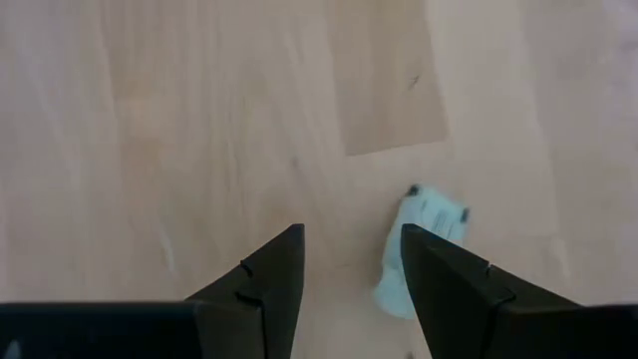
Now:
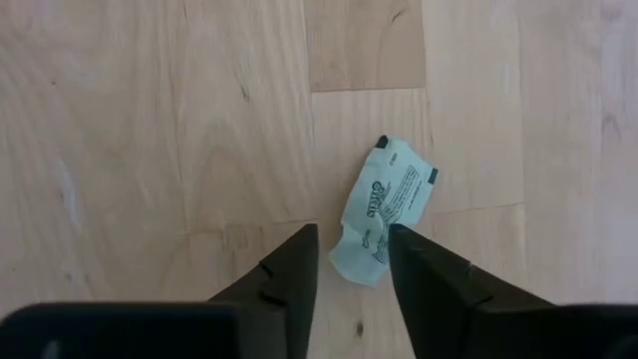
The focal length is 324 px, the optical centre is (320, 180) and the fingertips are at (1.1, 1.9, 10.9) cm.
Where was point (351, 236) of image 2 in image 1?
[391, 274]
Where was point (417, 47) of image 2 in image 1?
[435, 107]
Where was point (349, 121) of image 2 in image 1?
[381, 175]
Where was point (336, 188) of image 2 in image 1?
[374, 234]
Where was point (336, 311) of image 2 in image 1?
[386, 344]
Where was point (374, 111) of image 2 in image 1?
[402, 165]
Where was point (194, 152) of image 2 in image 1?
[256, 213]
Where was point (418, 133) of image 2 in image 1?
[445, 180]
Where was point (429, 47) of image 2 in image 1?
[447, 105]
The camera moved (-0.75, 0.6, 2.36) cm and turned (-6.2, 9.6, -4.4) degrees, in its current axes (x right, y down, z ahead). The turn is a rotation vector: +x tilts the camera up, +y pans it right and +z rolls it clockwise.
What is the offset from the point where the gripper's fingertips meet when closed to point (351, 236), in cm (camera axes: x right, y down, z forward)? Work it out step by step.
Same point in image 1: (391, 274)
Lens distortion: small
With the camera's turn undone = (391, 274) rotated by (6.2, -9.6, 4.4) degrees = (329, 238)
Shift in x = 329 - 351 = -22 px
Pixels from centre = 329 - 320 = 9 px
Depth = (focal length * move right - pixels from centre * move ahead) / shift = (324 * (-0.75) - 9 * 2.36) / (-22) = (-243 - 21.24) / (-22) = -264.24 / (-22) = 12.0 cm
Right of the camera = (x - centre x) * depth / focal length = (351 - 320) * 12.0 / 324 = 1.1 cm
Down from the camera = (y - centre y) * depth / focal length = (236 - 180) * 12.0 / 324 = 2.1 cm
Offset = (right, down, depth) - fingertips = (1.1, 2.1, 12.0) - (1.1, 1.9, 10.9) = (0.0, 0.2, 1.1) cm
Between the fingers? maybe
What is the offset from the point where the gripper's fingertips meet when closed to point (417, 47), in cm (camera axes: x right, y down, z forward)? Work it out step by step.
Same point in image 1: (435, 107)
Lens distortion: small
With the camera's turn undone = (435, 107) rotated by (6.2, -9.6, 4.4) degrees = (386, 80)
Shift in y = 80 - 47 = 33 px
Pixels from centre = 80 - 180 = -100 px
Depth = (focal length * move down - pixels from centre * move ahead) / shift = (324 * 0.6 - (-100) * 2.36) / 33 = (194.4 - (-236)) / 33 = 430.4 / 33 = 13.0 cm
Right of the camera = (x - centre x) * depth / focal length = (417 - 320) * 13.0 / 324 = 3.9 cm
Down from the camera = (y - centre y) * depth / focal length = (47 - 180) * 13.0 / 324 = -5.3 cm
Offset = (right, down, depth) - fingertips = (3.9, -5.3, 13.0) - (1.1, 1.9, 10.9) = (2.8, -7.2, 2.1) cm
Between the fingers? no
